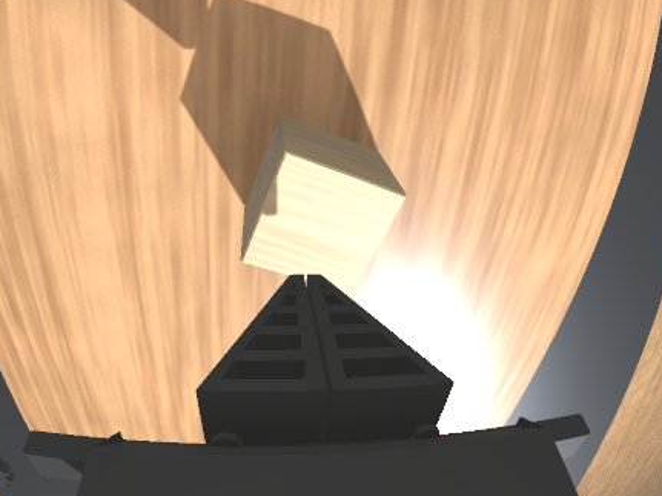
depth from camera for the spot at (318, 172)
Tell me briefly.
Estimated at 12.8 cm.
Which is closer to where the photo was taken from, the cube at (318, 206) or the spot at (443, 289)? Tell me briefly.
The cube at (318, 206), by the look of it.
In this picture, how far from the camera is the spot at (427, 194)? Tell me briefly.
Around 17.9 cm.
is the camera less than 6.8 cm away from the spot at (100, 88)
No
Which is nearer to us in this shot, the spot at (381, 154) or the spot at (592, 306)? Tell me briefly.
The spot at (381, 154) is nearer.
Depth estimate for the spot at (461, 83), please. Tell me briefly.
It's about 15.7 cm away.
I'd like to know the distance between the spot at (100, 88) and the cube at (318, 206). Tell me briefly.
Looks like 8.8 cm.
